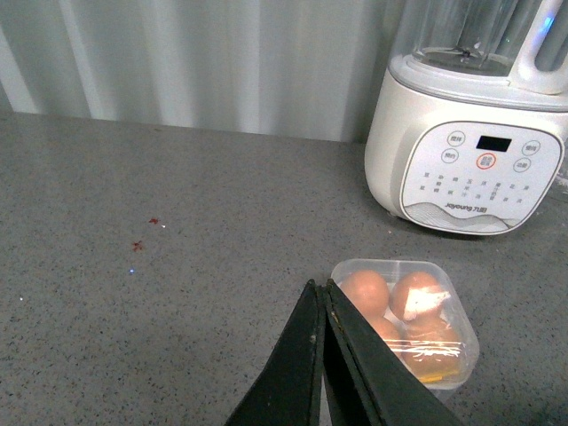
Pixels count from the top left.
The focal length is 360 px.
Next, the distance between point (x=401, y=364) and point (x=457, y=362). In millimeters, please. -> 205
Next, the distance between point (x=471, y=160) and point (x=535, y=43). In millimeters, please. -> 126
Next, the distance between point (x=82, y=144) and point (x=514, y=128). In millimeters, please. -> 614
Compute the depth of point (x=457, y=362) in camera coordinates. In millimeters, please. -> 237
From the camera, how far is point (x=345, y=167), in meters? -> 0.571
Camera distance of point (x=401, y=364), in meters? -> 0.068
